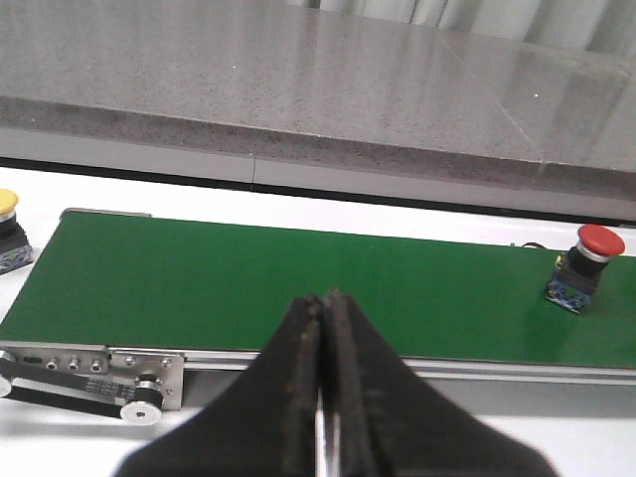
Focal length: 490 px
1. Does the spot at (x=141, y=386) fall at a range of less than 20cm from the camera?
Nope
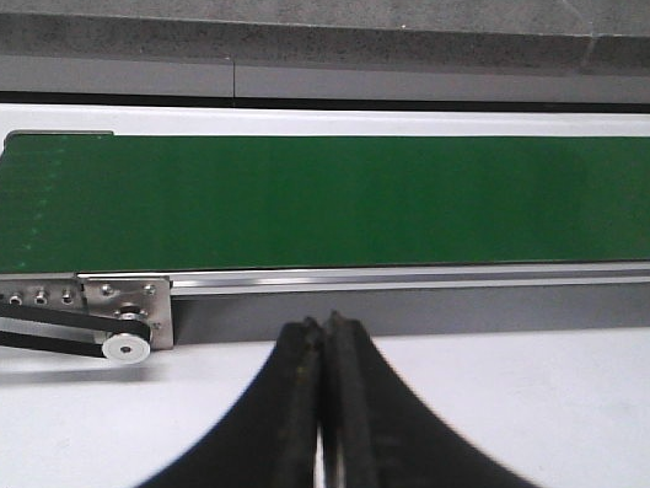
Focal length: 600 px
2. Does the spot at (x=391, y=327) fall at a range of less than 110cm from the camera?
Yep
